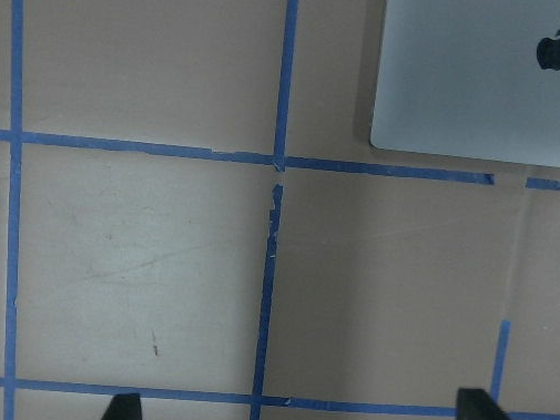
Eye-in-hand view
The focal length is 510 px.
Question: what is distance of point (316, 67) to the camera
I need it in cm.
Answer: 47.1 cm.

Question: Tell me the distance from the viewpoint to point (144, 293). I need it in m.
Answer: 0.488 m.

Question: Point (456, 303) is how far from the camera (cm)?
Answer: 51.6 cm.

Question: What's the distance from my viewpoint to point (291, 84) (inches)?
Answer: 18.6 in.

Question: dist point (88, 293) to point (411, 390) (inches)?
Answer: 13.2 in.

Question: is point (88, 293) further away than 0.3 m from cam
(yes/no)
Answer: Yes.

